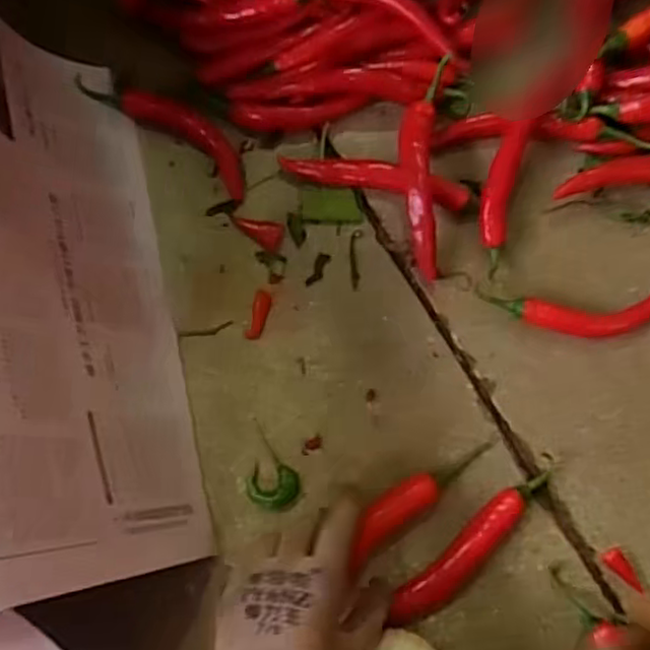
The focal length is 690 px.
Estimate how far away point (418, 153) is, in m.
0.496
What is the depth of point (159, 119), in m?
0.522
